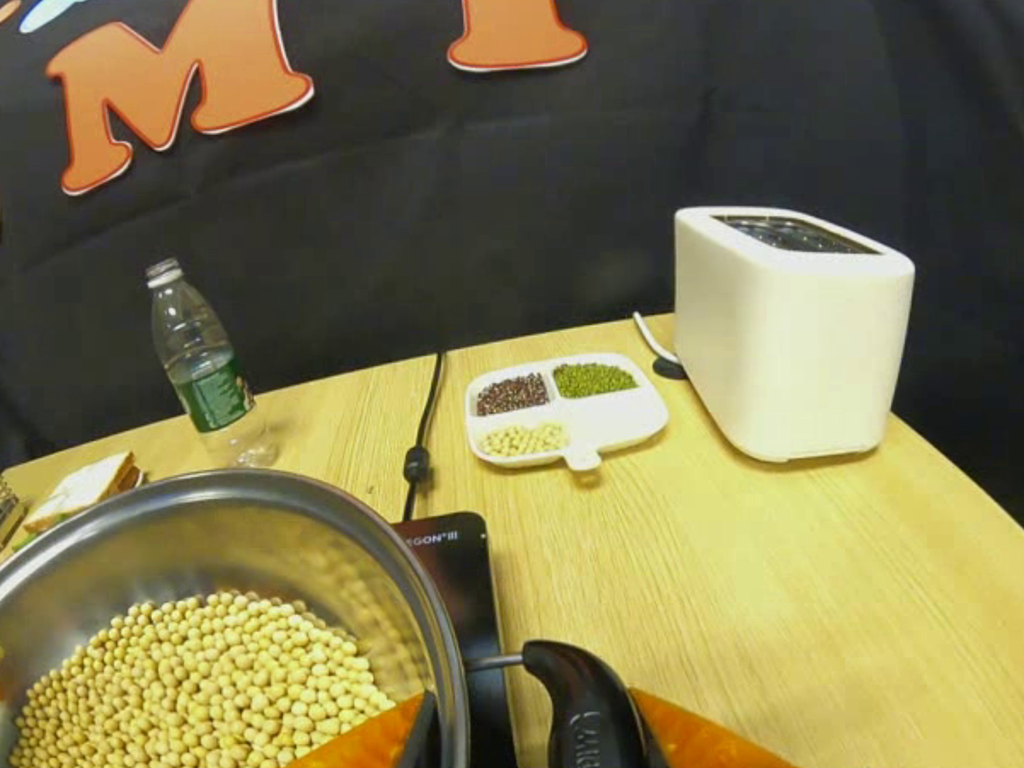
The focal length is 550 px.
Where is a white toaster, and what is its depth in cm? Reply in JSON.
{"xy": [794, 293], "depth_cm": 24.9}
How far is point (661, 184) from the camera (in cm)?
54.8
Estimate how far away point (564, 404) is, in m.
0.427
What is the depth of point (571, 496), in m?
0.355
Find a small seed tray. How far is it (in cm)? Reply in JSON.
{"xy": [605, 421], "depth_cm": 39.7}
